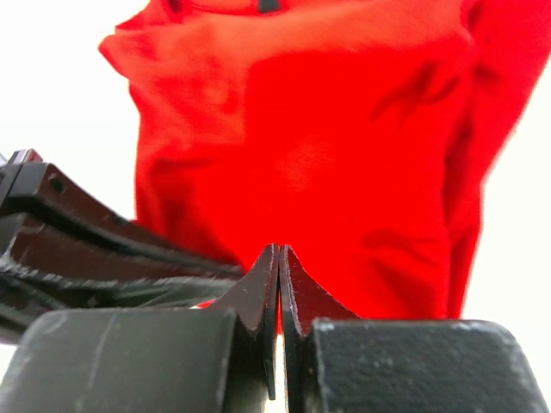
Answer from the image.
Input: What's the camera's distance to pixel (70, 190) (inches)? Reply in plain English.
Output: 6.3 in or so.
Input: Please compare pixel (381, 45) and the red cloth at (344, 155) and say which is nearer to the camera. Reply in plain English.
Output: It's pixel (381, 45).
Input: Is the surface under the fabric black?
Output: No, it's white.
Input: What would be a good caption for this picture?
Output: A dark gripper reaches toward a rumpled red cloth on a white surface.
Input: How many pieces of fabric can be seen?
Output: Just one.
Input: Identify whichever of pixel (85, 149) and pixel (518, 264) lies farther from the camera. Reply in plain English.
Output: Probably pixel (85, 149).
